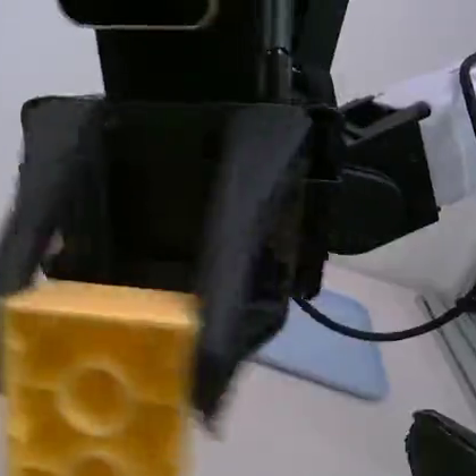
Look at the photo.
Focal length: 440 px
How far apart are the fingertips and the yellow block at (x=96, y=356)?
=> Approx. 0.037 meters
